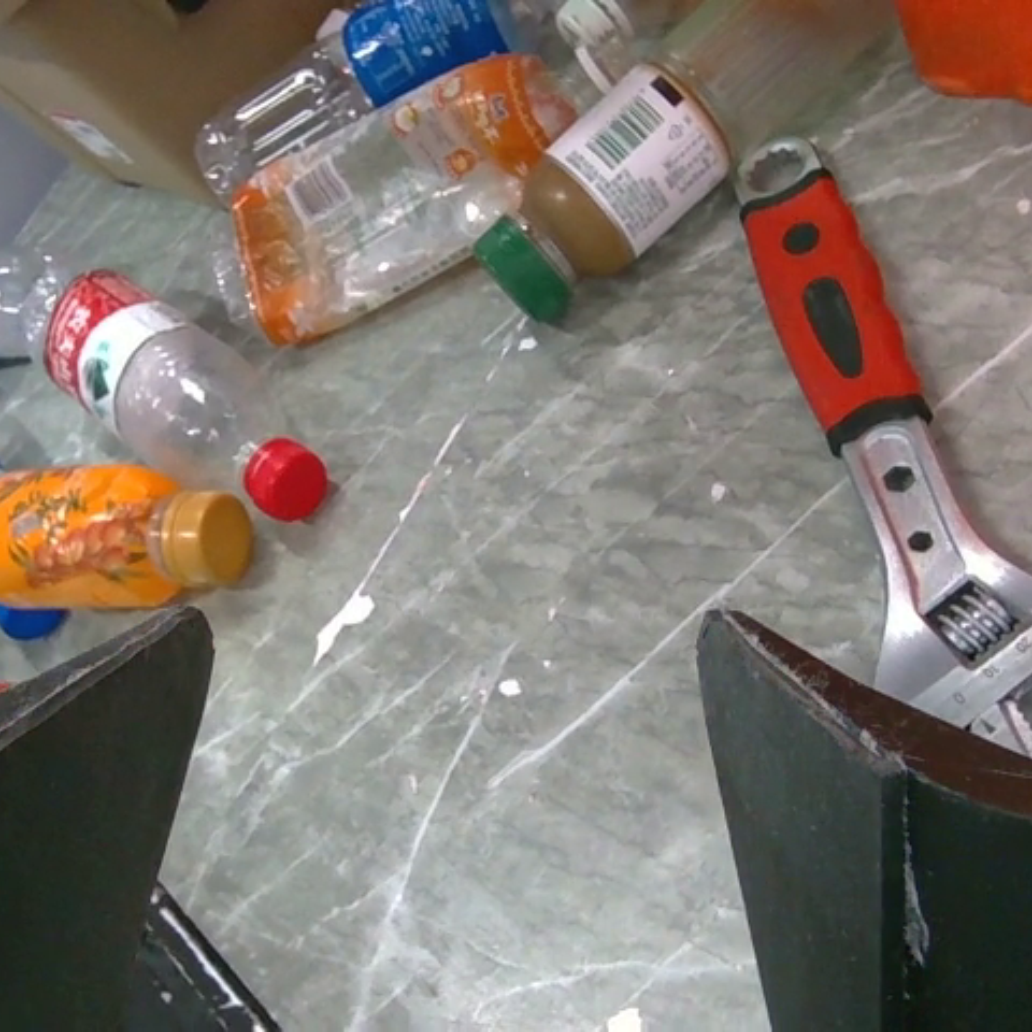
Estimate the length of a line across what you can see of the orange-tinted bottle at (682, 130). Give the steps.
True size ≈ 5.0 cm
Opposite edges: (632, 70), (723, 179)
Size in pixels = √((723 − 632)² + (179 − 70)²) = 142 px
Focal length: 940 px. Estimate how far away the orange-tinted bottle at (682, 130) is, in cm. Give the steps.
Depth = focal length × true size / size in pixels = 940 × 5.0 / 142 = 33.1 cm
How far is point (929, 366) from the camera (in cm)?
28.7
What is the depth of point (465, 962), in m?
0.282
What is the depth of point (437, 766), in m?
0.316
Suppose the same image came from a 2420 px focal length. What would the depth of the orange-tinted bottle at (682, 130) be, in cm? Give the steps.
Depth = focal length × true size / size in pixels = 2420 × 5.0 / 142 = 85.2 cm
